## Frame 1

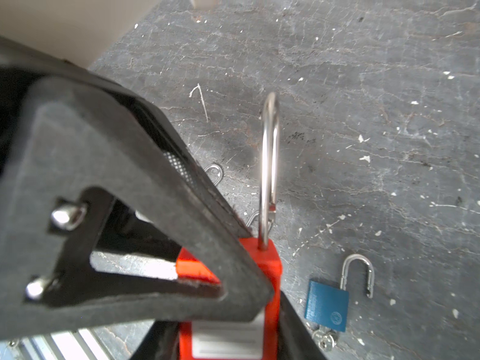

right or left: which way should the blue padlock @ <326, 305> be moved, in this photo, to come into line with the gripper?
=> left
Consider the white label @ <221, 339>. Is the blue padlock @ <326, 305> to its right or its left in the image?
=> right
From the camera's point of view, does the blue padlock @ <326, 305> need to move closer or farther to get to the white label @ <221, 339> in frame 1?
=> closer
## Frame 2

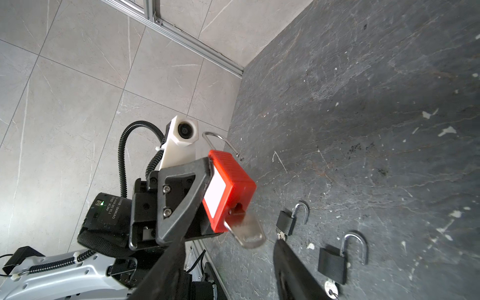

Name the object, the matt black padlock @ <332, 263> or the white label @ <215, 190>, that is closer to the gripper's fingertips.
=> the white label
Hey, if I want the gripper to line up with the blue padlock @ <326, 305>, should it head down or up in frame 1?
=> down
